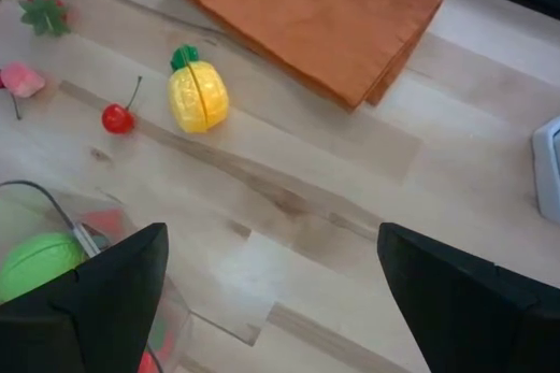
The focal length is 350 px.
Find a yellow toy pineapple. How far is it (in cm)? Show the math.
Position in the image: (198, 94)
Opposite edges: (170, 100), (218, 76)
Span in pixels = √((218 - 170)² + (100 - 76)²) = 54 px
Real span ≈ 4.2 cm
Distance = focal length · real span / span in pixels = 350 · 4.2 / 54 = 27.2 cm
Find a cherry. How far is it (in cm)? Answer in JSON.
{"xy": [118, 117], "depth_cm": 30.1}
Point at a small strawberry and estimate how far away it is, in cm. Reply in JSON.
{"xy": [43, 11], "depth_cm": 30.7}
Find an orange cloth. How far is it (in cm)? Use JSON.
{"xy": [326, 29], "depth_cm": 29.6}
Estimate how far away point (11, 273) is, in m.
0.271
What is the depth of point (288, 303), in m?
0.295
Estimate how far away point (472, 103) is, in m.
0.294
